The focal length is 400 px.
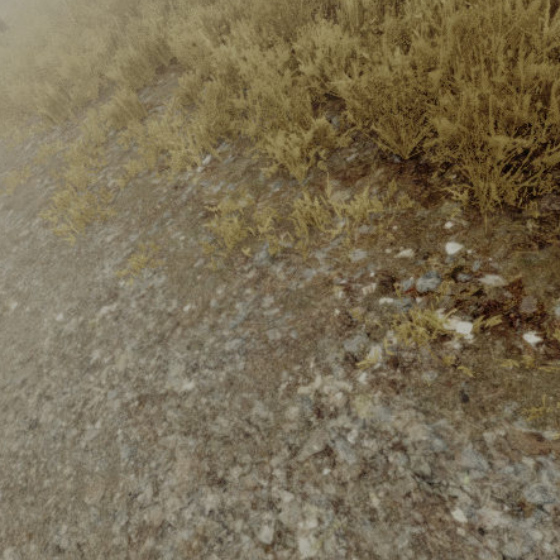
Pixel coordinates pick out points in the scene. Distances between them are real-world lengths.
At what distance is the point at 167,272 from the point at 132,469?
4.54 feet

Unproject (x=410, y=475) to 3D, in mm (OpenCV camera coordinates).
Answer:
(492, 747, 1495)

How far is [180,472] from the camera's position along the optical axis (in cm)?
183

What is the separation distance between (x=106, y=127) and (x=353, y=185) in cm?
389

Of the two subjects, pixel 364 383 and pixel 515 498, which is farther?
pixel 364 383

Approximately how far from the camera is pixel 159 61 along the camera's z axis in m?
5.78

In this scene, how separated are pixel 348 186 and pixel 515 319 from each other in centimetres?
132

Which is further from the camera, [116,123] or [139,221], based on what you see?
[116,123]

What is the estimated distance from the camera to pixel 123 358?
2476 millimetres

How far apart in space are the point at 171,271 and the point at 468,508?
2.23 meters

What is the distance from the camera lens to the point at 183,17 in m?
6.17

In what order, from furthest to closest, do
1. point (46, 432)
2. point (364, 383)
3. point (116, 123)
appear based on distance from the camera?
point (116, 123) → point (46, 432) → point (364, 383)

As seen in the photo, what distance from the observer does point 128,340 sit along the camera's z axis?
8.41 feet

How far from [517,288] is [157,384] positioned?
1859mm

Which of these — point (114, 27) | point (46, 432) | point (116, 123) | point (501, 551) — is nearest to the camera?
point (501, 551)

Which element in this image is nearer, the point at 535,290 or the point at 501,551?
the point at 501,551

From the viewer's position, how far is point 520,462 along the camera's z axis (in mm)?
1412

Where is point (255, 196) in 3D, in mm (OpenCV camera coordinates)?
(-183, -587, 3021)

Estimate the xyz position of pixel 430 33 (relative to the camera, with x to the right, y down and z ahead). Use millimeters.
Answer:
(999, -1634, 3045)

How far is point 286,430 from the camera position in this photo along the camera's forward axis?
1.78 meters

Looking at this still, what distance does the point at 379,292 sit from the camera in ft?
6.85

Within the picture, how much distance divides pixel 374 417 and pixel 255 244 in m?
1.40

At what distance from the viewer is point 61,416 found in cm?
236
